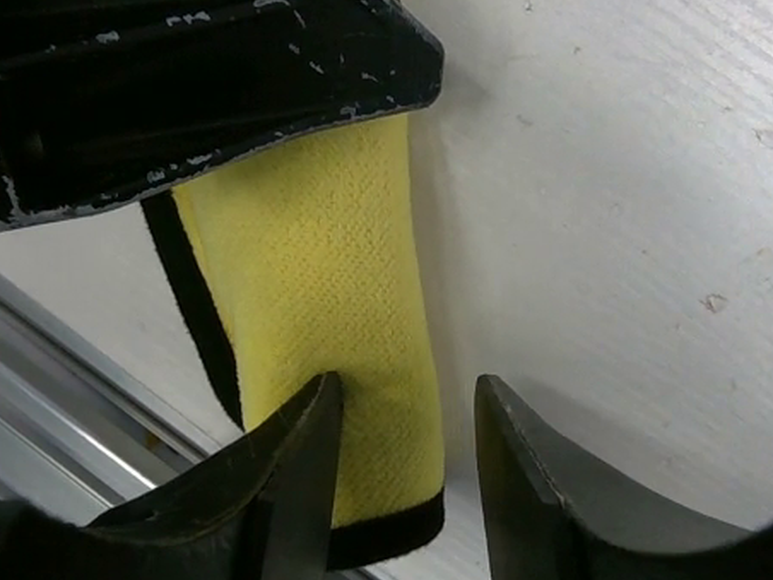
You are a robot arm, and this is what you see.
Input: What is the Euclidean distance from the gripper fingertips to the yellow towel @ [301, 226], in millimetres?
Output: 42 millimetres
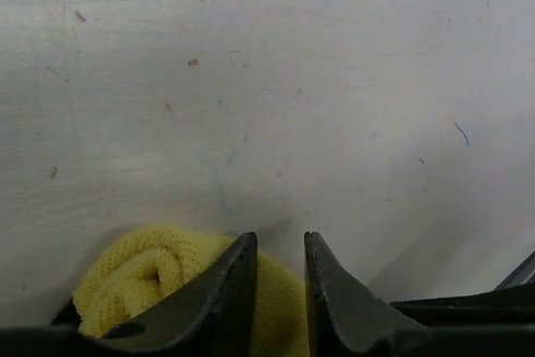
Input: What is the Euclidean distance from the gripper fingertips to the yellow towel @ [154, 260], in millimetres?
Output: 45 millimetres
